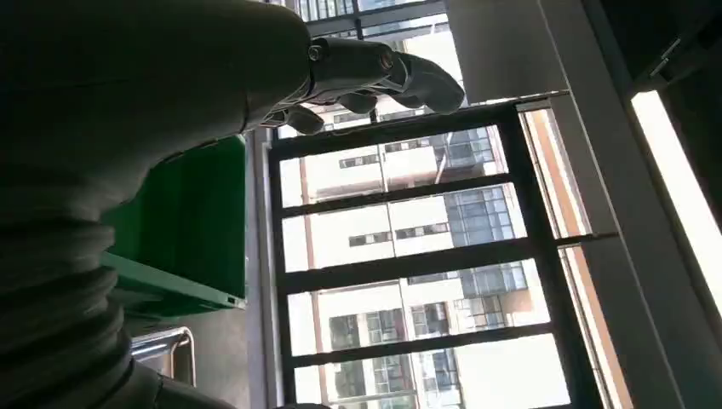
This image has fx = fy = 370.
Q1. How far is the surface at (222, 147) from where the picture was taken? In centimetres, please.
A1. 63.5

